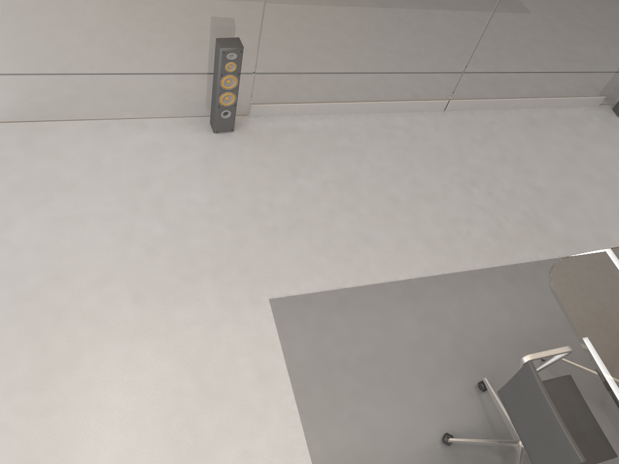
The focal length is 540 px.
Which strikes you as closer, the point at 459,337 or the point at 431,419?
the point at 431,419

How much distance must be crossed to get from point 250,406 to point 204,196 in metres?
1.41

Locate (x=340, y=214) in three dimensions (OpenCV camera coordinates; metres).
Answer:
(0.21, -0.12, 3.63)

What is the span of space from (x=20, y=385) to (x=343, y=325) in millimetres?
1684

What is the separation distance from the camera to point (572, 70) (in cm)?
463

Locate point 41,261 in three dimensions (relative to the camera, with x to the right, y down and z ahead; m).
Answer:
(-1.49, 0.17, 2.98)

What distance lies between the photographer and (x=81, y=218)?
3.20m

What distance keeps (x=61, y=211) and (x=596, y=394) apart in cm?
336

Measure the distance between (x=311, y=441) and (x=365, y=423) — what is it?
0.31m

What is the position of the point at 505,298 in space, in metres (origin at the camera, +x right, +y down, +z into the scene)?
(1.27, 0.43, 3.47)

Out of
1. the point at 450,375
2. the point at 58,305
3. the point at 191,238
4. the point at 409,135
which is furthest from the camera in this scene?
the point at 409,135

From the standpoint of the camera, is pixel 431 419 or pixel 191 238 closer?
pixel 431 419

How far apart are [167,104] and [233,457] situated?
2.41 meters

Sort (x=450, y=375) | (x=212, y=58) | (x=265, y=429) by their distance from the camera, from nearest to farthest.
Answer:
(x=265, y=429) < (x=450, y=375) < (x=212, y=58)

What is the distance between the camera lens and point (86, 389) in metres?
2.61

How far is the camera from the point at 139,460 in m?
2.47

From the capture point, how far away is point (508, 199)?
4069 millimetres

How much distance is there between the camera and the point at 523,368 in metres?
2.31

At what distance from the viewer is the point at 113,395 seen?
2.62 meters

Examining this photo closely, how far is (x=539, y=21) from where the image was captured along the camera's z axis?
13.4 feet

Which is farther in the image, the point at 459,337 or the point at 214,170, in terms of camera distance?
the point at 214,170

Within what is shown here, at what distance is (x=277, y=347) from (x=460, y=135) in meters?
2.51

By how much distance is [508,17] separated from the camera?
3963mm
